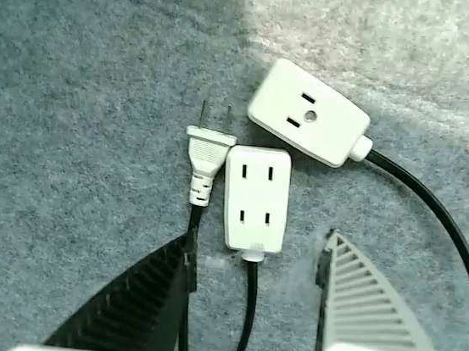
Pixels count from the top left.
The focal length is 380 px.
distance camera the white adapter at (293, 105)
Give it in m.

About 0.165 metres.

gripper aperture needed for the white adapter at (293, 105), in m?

I'd estimate 0.028 metres.

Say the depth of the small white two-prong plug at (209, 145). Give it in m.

Maybe 0.187 metres.

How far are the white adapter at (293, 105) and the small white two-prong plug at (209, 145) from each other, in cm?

Straight line: 4.5 centimetres.

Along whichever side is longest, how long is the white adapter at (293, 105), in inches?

Approximately 2.2 inches.

